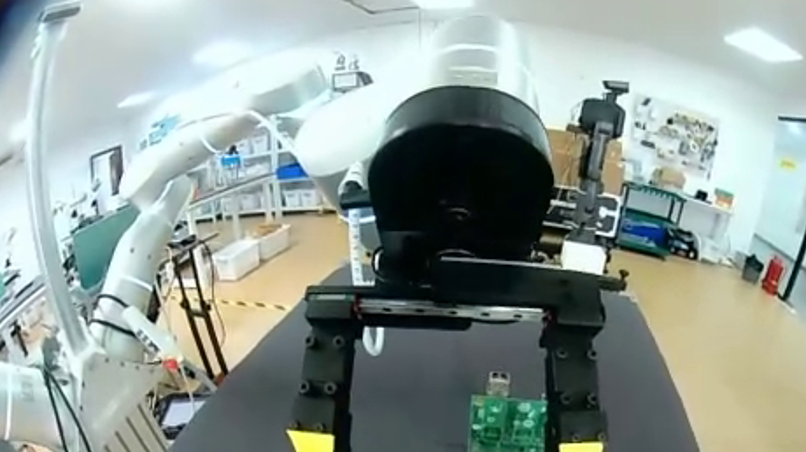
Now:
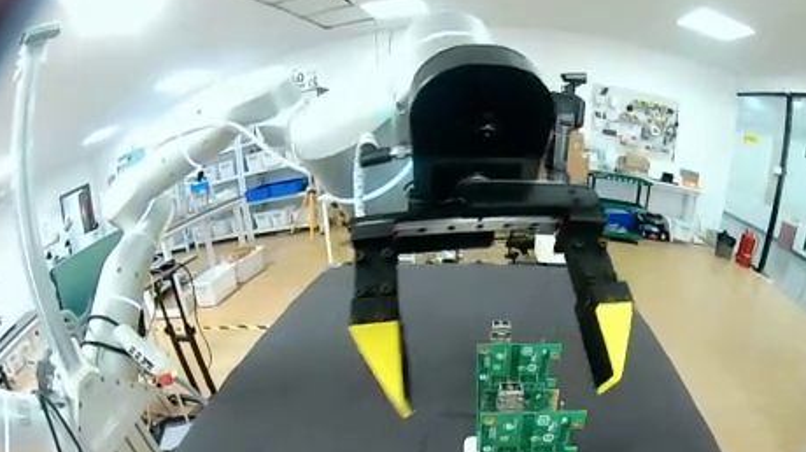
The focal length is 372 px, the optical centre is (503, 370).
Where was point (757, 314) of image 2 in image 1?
[777, 344]
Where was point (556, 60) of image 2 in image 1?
[602, 63]
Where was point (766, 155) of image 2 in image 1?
[802, 182]
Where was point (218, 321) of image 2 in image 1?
[236, 296]
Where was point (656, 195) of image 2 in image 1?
[688, 212]
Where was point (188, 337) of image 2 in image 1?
[203, 313]
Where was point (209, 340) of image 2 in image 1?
[224, 318]
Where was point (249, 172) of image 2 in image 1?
[282, 149]
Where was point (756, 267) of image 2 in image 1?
[781, 295]
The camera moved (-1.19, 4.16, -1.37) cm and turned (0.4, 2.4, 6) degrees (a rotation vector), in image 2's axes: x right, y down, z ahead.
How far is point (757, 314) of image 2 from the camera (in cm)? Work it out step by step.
Same point in image 1: (777, 344)
Lens distortion: too large to triangulate
Depth ≈ 245.5 cm
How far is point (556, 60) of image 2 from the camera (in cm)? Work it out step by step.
Same point in image 1: (602, 63)
Lens distortion: too large to triangulate
Depth ≈ 288.8 cm
